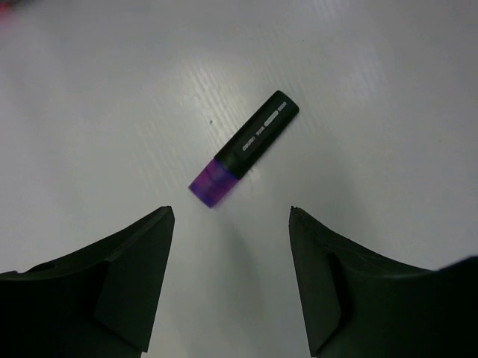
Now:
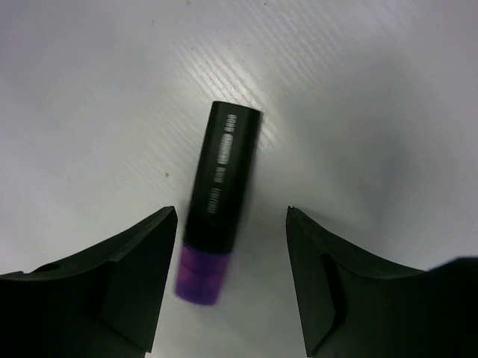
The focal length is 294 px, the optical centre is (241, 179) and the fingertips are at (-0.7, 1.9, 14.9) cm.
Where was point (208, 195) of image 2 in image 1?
[247, 139]
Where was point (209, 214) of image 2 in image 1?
[242, 150]
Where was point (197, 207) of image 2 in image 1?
[235, 142]
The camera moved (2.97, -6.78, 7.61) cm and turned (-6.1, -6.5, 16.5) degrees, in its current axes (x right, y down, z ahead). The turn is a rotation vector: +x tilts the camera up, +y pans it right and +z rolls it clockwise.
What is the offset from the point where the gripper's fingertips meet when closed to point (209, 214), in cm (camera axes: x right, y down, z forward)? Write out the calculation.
Same point in image 1: (242, 150)
Lens distortion: small
Without the rotation = (242, 150) rotated by (6.1, 6.5, -16.5) degrees = (262, 114)
Parallax in y = 114 - 214 = -100 px
Pixels from centre = 114 - 179 = -65 px
Depth = (focal length * move down - pixels from centre * move ahead) / parallax = (294 * (-6.78) - (-65) * 7.61) / (-100) = (-1993.32 - (-494.65)) / (-100) = -1498.67 / (-100) = 15.0 cm
Right of the camera = (x - centre x) * depth / focal length = (209 - 241) * 15.0 / 294 = -1.6 cm
Down from the camera = (y - centre y) * depth / focal length = (214 - 179) * 15.0 / 294 = 1.8 cm
Offset = (right, down, depth) - fingertips = (-1.6, 1.8, 15.0) - (-0.7, 1.9, 14.9) = (-0.9, -0.1, 0.1) cm
Would closing now pinch that exact spot? yes
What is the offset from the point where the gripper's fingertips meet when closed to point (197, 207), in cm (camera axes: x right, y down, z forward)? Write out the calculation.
Same point in image 1: (235, 142)
Lens distortion: small
Without the rotation = (235, 142) rotated by (6.1, 6.5, -16.5) degrees = (253, 108)
Parallax in y = 108 - 207 = -99 px
Pixels from centre = 108 - 179 = -71 px
Depth = (focal length * move down - pixels from centre * move ahead) / parallax = (294 * (-6.78) - (-71) * 7.61) / (-99) = (-1993.32 - (-540.31)) / (-99) = -1453.01 / (-99) = 14.7 cm
Right of the camera = (x - centre x) * depth / focal length = (197 - 241) * 14.7 / 294 = -2.2 cm
Down from the camera = (y - centre y) * depth / focal length = (207 - 179) * 14.7 / 294 = 1.4 cm
Offset = (right, down, depth) - fingertips = (-2.2, 1.4, 14.7) - (-0.7, 1.9, 14.9) = (-1.5, -0.5, -0.2) cm
Would closing now pinch that exact spot? yes
